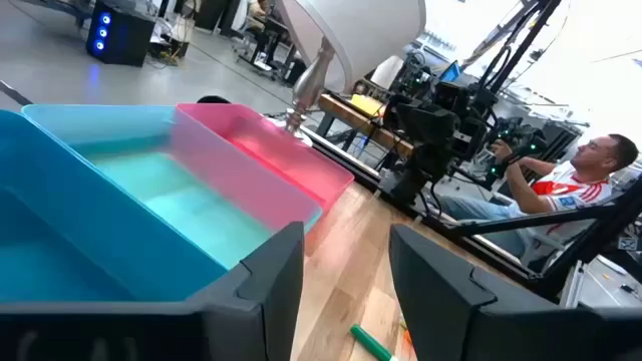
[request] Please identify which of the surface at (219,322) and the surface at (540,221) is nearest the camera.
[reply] The surface at (219,322)
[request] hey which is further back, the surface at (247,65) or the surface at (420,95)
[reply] The surface at (247,65)
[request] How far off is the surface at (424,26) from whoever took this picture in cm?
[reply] 61.6 cm
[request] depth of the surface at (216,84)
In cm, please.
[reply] 394.1 cm
